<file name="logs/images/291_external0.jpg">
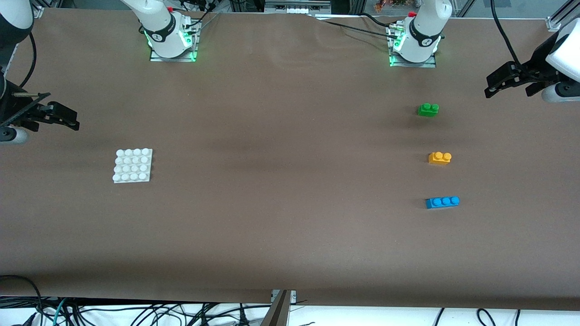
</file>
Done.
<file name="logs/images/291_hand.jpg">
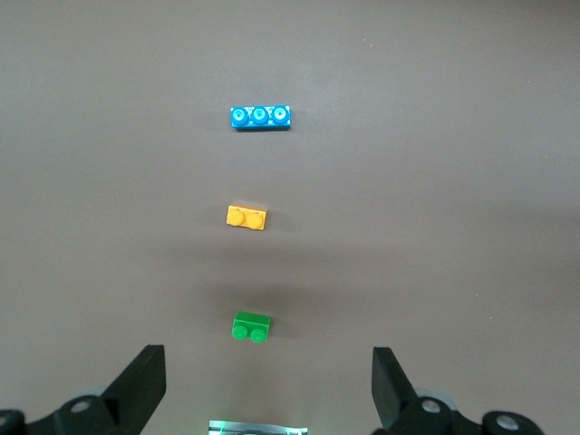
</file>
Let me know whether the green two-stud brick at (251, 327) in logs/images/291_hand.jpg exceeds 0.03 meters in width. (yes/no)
yes
